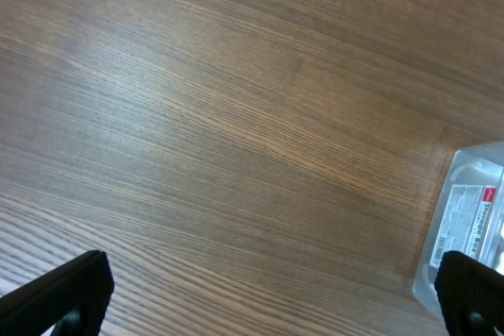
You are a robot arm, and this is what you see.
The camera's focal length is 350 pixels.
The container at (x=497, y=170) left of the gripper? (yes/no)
No.
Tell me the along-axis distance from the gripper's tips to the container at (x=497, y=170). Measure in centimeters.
Approximately 17.1 cm.
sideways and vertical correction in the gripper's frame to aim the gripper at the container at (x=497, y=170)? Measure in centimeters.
Right: 17.9 cm, then down: 6.9 cm.
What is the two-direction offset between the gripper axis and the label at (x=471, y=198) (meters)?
Right: 0.169 m, then down: 0.100 m.
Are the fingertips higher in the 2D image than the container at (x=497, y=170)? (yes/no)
No.
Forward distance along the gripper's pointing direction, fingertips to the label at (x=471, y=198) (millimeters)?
Approximately 178 mm.
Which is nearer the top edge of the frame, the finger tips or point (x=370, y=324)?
The finger tips.
